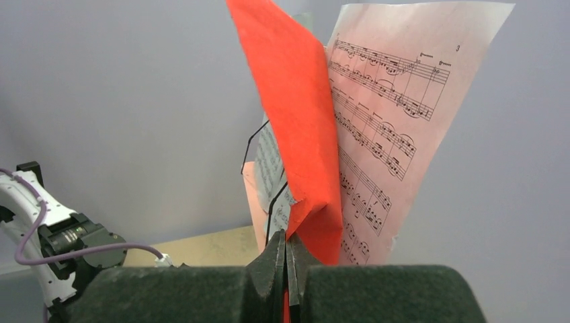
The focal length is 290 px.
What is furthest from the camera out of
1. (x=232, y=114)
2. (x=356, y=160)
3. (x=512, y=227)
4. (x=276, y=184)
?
(x=232, y=114)

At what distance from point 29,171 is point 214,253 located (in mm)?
551

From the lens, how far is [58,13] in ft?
1.987

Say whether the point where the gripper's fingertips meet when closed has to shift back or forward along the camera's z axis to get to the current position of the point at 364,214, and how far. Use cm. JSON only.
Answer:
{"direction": "forward", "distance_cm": 7.7}

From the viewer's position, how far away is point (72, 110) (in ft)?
2.292

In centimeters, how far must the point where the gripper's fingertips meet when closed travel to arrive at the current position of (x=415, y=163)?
9.1

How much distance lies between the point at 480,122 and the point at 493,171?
9.7 cm

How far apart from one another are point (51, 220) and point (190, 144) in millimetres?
442

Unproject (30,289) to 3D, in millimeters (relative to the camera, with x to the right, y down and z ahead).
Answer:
(-675, 324, 750)

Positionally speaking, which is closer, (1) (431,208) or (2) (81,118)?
(1) (431,208)

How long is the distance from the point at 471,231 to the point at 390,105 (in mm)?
557

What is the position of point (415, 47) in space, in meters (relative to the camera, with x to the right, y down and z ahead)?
(0.079, -0.074, 0.183)

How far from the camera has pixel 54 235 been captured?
1.493 ft

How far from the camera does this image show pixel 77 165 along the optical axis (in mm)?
764

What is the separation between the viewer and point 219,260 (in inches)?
36.90

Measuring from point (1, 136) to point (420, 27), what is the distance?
88.7cm

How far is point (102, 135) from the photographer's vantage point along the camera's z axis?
757mm

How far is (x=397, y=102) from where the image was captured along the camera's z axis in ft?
0.645

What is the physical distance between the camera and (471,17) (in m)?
0.144

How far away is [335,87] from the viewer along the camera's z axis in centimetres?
28.9

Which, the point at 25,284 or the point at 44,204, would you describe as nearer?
the point at 44,204

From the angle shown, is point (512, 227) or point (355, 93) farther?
point (512, 227)

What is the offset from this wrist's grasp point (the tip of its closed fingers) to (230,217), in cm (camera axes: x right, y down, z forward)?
(-21.9, 15.8, 94.3)

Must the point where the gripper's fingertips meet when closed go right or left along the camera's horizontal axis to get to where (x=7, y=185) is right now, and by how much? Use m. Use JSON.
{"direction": "left", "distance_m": 0.508}

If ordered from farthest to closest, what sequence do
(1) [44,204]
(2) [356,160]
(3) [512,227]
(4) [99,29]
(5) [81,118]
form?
1. (5) [81,118]
2. (4) [99,29]
3. (3) [512,227]
4. (1) [44,204]
5. (2) [356,160]

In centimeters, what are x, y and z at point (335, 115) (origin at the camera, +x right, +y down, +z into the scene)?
(4.4, -4.8, 28.2)

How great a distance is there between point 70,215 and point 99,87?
356mm
